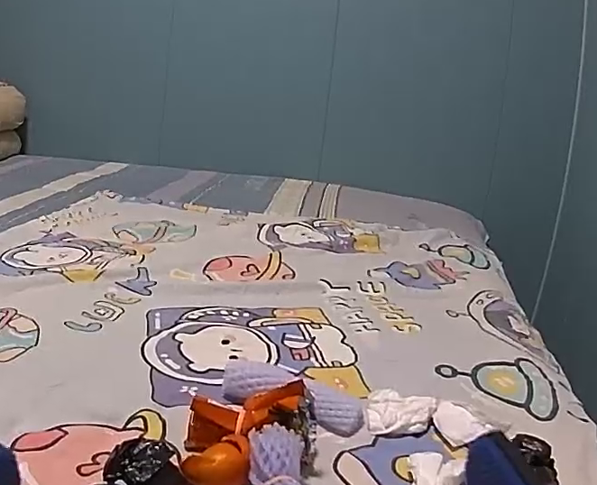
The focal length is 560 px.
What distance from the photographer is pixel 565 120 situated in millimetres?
1729

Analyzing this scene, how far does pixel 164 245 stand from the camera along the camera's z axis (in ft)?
3.417

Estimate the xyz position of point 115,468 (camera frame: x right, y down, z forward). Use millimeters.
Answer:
(-138, 172, 383)

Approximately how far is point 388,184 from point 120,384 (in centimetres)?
146.8

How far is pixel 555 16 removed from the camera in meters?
1.647

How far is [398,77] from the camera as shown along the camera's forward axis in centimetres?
180.1

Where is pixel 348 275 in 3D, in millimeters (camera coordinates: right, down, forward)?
(88, 57, 972)

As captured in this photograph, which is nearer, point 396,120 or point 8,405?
point 8,405

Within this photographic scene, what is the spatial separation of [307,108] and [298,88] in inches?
3.03

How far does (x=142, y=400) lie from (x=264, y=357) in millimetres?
175

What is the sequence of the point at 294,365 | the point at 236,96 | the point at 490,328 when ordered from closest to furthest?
the point at 294,365, the point at 490,328, the point at 236,96

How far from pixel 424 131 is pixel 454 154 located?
131 millimetres

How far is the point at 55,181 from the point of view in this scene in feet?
5.134

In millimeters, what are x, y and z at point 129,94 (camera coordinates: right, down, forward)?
(-620, -565, 1959)

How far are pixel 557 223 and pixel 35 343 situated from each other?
172.5 centimetres

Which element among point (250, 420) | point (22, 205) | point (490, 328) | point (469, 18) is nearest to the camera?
point (250, 420)

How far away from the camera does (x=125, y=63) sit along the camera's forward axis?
1934 mm

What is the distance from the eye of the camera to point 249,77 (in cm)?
187.9

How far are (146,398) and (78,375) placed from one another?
0.089 m

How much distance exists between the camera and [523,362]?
28.44 inches

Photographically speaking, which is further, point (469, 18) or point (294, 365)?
point (469, 18)

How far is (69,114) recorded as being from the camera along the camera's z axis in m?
2.016
